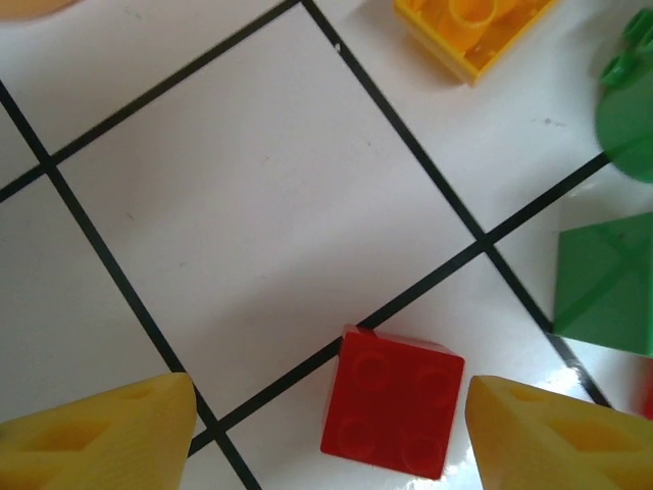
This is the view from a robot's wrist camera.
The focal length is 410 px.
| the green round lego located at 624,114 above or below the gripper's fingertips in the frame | above |
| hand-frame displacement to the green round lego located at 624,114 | 84 mm right, 55 mm up, 51 mm forward |
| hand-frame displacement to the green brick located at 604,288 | 69 mm right, 18 mm up, 17 mm forward |
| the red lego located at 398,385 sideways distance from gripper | 17 mm right |
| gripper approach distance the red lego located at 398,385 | 6 mm |
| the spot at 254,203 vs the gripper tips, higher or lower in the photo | higher |
